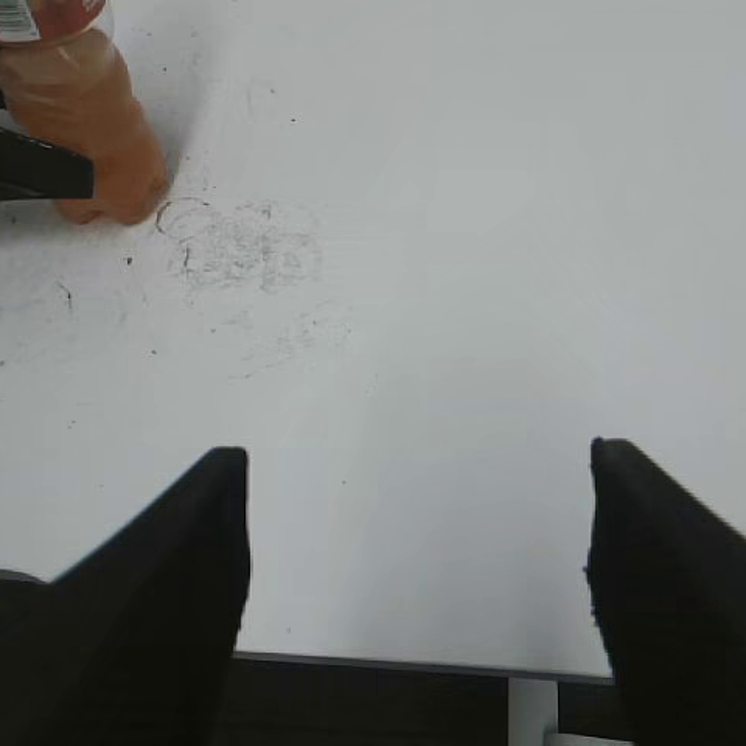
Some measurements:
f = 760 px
<question>distance from camera to the bottle?
a. 157 mm
b. 316 mm</question>
<answer>b</answer>
<question>Relative to my fingertips, how far to the side is the bottle?
a. right by 146 mm
b. left by 146 mm</question>
<answer>b</answer>
<question>From the gripper's perspective, how far above or below its aim is the bottle?
a. down by 47 mm
b. up by 47 mm</question>
<answer>b</answer>
